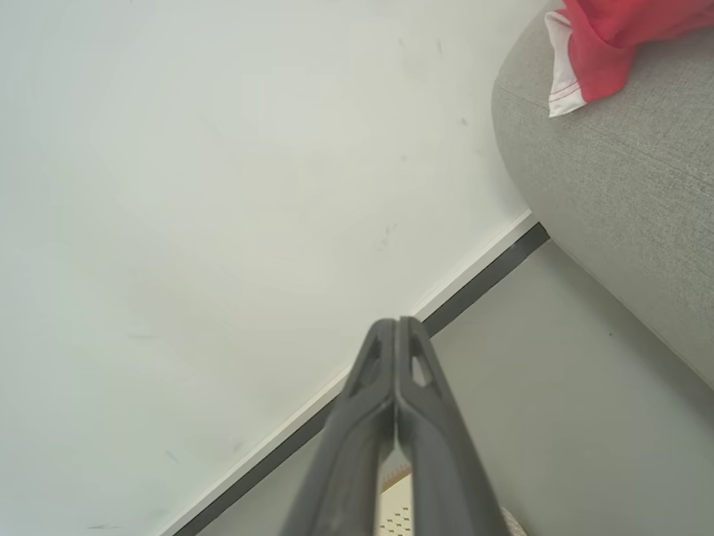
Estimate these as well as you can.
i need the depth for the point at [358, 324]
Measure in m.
0.73 metres
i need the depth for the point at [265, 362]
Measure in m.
0.75 metres
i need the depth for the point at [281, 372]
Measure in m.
0.76 metres
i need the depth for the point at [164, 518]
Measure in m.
0.90 metres
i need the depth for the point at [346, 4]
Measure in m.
0.53 metres
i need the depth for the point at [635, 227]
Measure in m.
0.27 metres
